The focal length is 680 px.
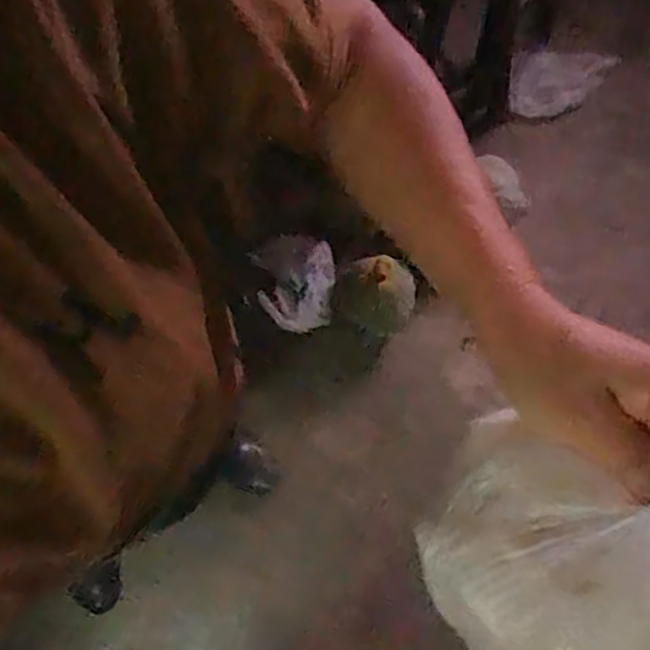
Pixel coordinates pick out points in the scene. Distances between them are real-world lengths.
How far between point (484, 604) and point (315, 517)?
1030 mm

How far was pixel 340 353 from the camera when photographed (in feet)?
4.554

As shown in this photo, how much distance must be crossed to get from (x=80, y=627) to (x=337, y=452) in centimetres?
58.1

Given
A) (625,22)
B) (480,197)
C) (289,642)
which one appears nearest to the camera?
(480,197)

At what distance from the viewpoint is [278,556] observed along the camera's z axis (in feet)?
4.304

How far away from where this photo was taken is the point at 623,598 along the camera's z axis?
29.3 cm

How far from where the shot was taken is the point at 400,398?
134.6cm

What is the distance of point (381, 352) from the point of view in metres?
1.366

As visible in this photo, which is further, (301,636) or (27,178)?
(301,636)

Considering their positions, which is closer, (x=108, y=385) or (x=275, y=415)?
(x=108, y=385)

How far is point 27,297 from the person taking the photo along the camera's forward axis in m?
0.251

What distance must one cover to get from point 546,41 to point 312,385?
1.004 metres

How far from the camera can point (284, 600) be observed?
4.224 feet

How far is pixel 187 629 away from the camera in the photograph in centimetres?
128.5

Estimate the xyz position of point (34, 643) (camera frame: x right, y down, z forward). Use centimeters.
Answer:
(-53.7, 58.9, 125.9)

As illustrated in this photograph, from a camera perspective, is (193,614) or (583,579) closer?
(583,579)

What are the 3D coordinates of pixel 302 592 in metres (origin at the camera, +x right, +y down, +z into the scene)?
(-0.042, 0.505, 1.286)

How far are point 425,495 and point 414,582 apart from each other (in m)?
0.157

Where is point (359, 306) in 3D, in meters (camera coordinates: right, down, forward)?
(0.070, -0.038, 1.375)

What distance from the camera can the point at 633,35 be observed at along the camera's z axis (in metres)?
1.583

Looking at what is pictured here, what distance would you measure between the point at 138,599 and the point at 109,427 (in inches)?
44.88

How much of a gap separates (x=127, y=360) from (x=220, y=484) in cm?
109.9

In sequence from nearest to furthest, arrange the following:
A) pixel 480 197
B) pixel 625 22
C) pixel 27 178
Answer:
pixel 27 178
pixel 480 197
pixel 625 22
